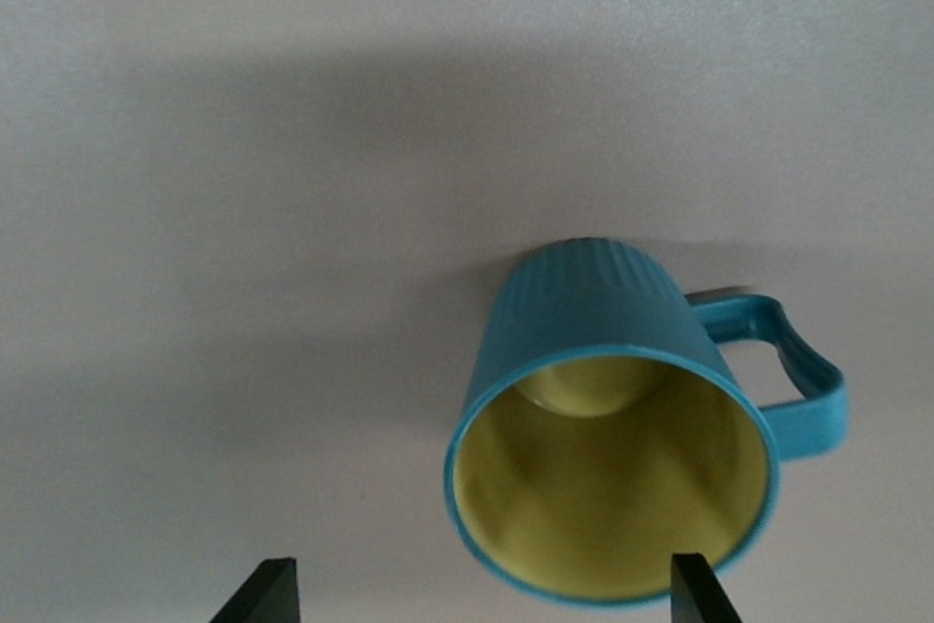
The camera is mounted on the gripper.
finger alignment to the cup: 42 mm to the right, 11 mm up
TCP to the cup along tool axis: 68 mm
